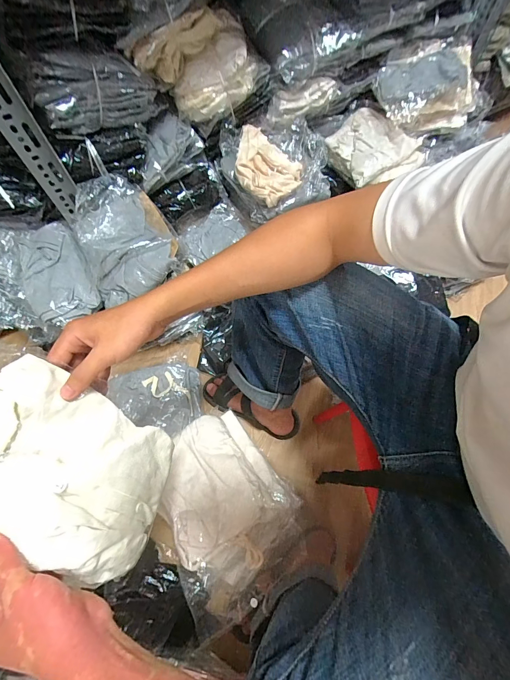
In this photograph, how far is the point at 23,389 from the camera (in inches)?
12.64

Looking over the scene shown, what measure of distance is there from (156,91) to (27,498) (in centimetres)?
79.0

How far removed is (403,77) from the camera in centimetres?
87.0

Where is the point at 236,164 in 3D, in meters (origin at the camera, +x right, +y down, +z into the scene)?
(-0.047, -0.434, 0.807)

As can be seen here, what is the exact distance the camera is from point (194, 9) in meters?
0.618

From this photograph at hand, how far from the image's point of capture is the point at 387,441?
43.0 centimetres

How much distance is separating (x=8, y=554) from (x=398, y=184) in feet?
1.597

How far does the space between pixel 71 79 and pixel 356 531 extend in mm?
1077

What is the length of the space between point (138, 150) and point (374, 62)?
0.691 meters

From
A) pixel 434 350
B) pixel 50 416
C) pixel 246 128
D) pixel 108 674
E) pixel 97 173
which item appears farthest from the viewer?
pixel 246 128

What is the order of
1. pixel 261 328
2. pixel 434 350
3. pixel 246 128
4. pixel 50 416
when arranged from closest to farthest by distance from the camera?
pixel 50 416 < pixel 434 350 < pixel 261 328 < pixel 246 128

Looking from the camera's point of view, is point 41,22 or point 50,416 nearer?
point 50,416

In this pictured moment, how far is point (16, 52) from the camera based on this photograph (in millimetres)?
581

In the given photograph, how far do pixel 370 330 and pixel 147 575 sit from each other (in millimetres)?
652

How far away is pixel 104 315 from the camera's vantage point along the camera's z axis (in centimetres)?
35.5

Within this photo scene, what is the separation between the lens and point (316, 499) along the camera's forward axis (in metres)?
0.759

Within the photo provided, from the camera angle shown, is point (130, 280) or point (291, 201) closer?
point (130, 280)

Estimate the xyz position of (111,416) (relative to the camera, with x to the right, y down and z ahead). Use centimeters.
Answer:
(-17.1, 9.1, 38.8)

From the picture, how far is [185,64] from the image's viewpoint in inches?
27.19

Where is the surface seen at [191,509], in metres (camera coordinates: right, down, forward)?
(-0.125, 0.332, 0.637)

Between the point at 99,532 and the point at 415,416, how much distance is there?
1.295ft

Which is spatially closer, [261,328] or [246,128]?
[261,328]

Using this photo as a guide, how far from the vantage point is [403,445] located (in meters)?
0.415
